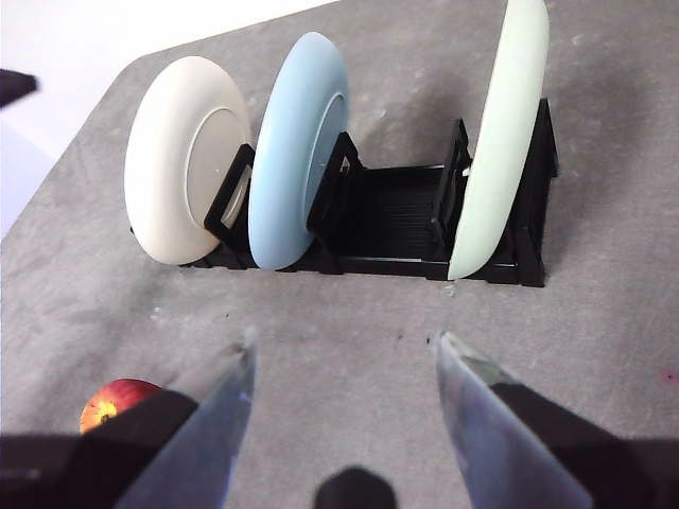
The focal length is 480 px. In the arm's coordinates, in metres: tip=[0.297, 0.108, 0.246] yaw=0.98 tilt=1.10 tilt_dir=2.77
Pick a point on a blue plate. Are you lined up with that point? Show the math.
Blue plate: at (308, 108)
Spot straight below the gripper: below the picture
Gap right in the picture ≈ -0.052 m
Gap up in the picture ≈ 0.219 m
Picture right, in the arm's axes = (cos(yaw), sin(yaw)) = (cos(0.98), sin(0.98)) = (0.557, 0.830)
Picture up, in the arm's axes = (-sin(yaw), cos(yaw)) = (-0.830, 0.557)
Move = gap right * picture right + gap up * picture up = -0.052 * (0.557, 0.830) + 0.219 * (-0.830, 0.557) = (-0.211, 0.079) m
Target = tip + move = (0.297, 0.108) + (-0.211, 0.079) = (0.086, 0.187) m
Distance to move = sqrt((-0.211)^2 + 0.079^2) = 0.225 m
Lined up (within 0.02 m)? 0.225 >= 0.02, so no
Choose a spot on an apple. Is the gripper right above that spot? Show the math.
Apple: at (123, 392)
Spot straight below the gripper: below the picture
Gap right in the picture ≈ -0.278 m
Gap up in the picture ≈ 0.101 m
Picture right, in the arm's axes = (cos(yaw), sin(yaw)) = (cos(0.98), sin(0.98)) = (0.557, 0.830)
Picture up, in the arm's axes = (-sin(yaw), cos(yaw)) = (-0.830, 0.557)
Move = gap right * picture right + gap up * picture up = -0.278 * (0.557, 0.830) + 0.101 * (-0.830, 0.557) = (-0.239, -0.174) m
Target = tip + move = (0.297, 0.108) + (-0.239, -0.174) = (0.058, -0.066) m
Distance to move = sqrt((-0.239)^2 + (-0.174)^2) = 0.296 m
Lined up (within 0.02 m)? 0.296 >= 0.02, so no
